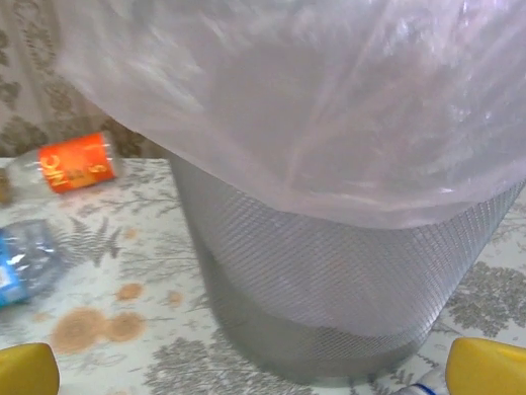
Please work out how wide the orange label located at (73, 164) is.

It measures about 7.4 centimeters.

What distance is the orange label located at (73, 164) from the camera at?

It's roughly 46.4 centimeters from the lens.

